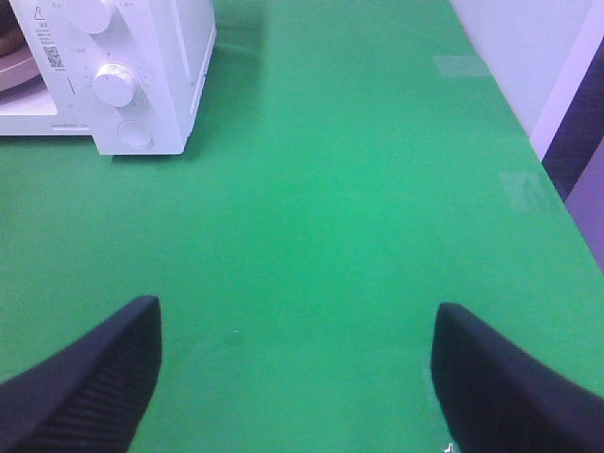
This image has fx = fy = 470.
Input: Do you need to move left to be aligned with the microwave at x=111, y=71? True or false?
Output: True.
Input: Do you need to move left to be aligned with the round button at x=91, y=16? True or false?
Output: True.
Input: Find the depth of the round button at x=91, y=16.
Output: That's 387 mm.
Input: How much farther forward along the gripper's axis is the microwave at x=111, y=71 than the fingertips?
Output: 345 mm from the fingertips.
